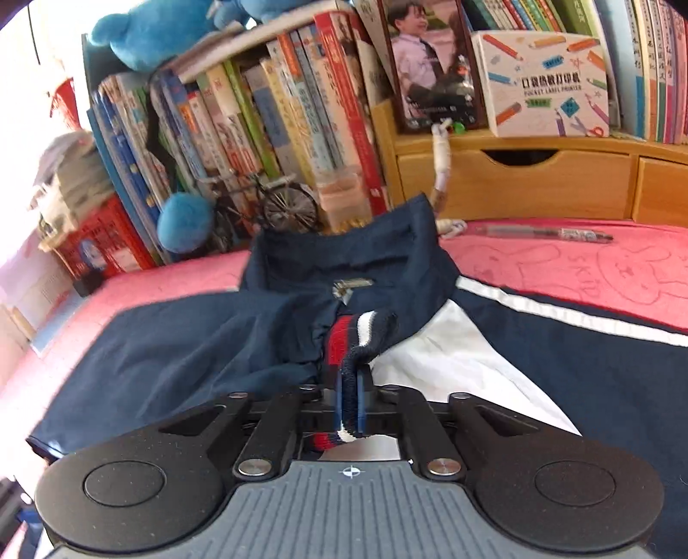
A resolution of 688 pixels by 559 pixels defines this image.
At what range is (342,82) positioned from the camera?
0.24 metres

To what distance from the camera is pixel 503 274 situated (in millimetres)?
239

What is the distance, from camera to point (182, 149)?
1.101ft

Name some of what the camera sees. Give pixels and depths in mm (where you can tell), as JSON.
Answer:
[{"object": "pink bunny-print cloth", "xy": [559, 267], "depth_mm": 228}, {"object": "striped cuff", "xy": [357, 331]}]

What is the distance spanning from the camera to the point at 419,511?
45 mm

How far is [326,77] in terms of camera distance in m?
0.27

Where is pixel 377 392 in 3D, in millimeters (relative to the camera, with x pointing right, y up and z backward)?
(8, -31, -101)

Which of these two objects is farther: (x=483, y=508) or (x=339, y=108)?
(x=339, y=108)

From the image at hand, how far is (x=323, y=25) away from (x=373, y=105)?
9.2 cm

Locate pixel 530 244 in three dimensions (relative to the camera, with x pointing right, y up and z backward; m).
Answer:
(0.161, 0.047, -0.257)

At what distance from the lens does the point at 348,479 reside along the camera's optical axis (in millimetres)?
54

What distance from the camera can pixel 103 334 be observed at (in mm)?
309

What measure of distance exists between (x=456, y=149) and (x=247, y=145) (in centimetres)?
23.3

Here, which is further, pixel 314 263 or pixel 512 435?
pixel 314 263

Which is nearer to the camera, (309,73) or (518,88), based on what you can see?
(518,88)

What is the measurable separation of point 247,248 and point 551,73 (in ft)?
1.25

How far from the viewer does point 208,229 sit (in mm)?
378

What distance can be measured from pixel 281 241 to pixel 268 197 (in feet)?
0.28
